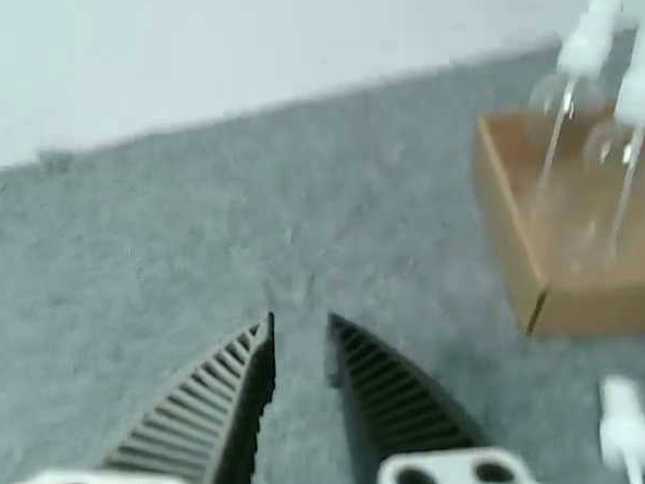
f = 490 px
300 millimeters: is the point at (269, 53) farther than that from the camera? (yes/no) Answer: Yes.
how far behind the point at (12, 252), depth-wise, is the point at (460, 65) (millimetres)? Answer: 55 millimeters.
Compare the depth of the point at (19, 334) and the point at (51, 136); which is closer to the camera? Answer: The point at (19, 334).
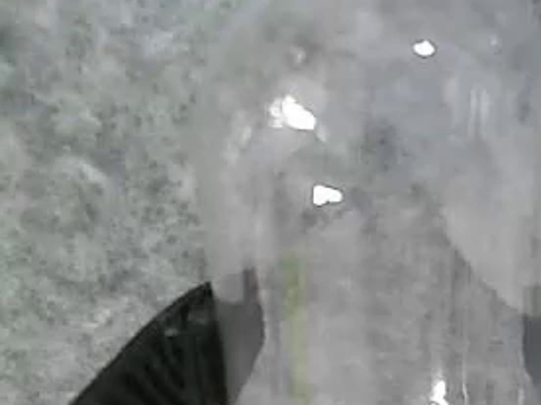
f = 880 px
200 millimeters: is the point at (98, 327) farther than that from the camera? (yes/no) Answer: No.
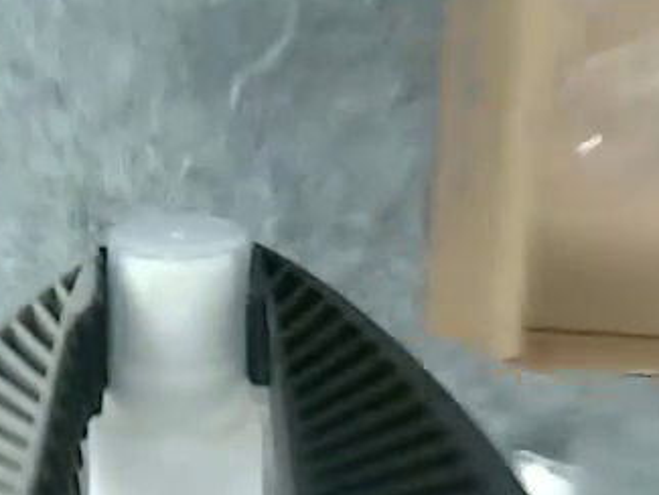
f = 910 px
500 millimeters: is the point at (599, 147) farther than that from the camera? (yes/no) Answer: No.
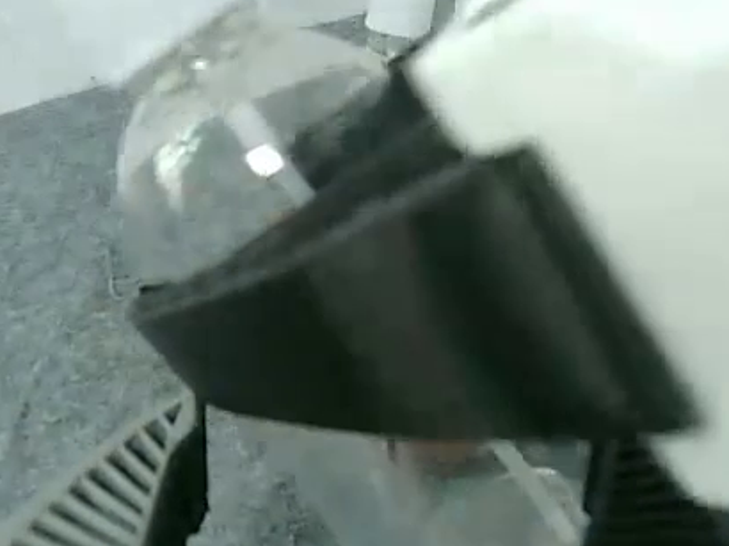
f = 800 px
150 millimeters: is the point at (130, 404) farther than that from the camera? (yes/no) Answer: Yes.
